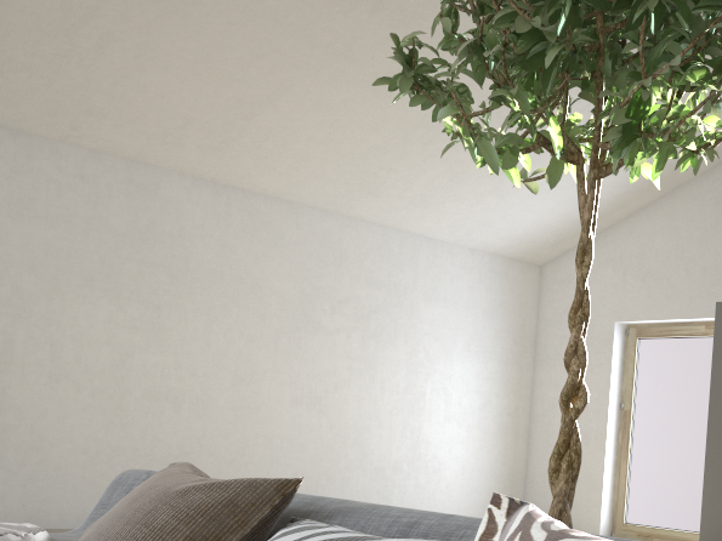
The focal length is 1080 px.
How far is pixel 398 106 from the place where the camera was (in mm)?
8252

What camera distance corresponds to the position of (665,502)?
9.90 meters

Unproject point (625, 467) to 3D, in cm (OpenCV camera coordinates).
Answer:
(258, 191, 1029)

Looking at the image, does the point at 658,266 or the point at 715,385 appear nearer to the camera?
the point at 715,385

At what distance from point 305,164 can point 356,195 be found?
2.42 ft

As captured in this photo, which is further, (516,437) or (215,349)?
(516,437)

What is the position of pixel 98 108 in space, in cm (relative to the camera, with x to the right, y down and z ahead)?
(-180, -109, 769)

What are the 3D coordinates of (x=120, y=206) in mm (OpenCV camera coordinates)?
(-1787, -460, 8217)

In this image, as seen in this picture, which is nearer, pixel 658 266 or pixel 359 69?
pixel 359 69

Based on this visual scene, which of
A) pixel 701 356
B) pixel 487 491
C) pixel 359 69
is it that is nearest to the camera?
pixel 359 69

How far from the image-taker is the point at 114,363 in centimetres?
807

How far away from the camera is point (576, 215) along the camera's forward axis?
409 inches

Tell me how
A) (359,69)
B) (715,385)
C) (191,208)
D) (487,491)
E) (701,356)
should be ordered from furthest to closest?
(487,491) → (701,356) → (715,385) → (191,208) → (359,69)

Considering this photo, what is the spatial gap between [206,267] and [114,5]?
243 centimetres

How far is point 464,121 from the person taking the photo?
83.9 inches

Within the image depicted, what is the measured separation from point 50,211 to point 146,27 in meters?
1.62

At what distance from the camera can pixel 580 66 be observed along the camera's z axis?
6.28ft

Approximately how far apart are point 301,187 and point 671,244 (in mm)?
3588

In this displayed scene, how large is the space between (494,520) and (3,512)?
6.89m

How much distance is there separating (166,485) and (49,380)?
6118 mm

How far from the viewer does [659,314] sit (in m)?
10.1

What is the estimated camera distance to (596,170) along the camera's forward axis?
206 cm

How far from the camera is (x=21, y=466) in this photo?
753cm
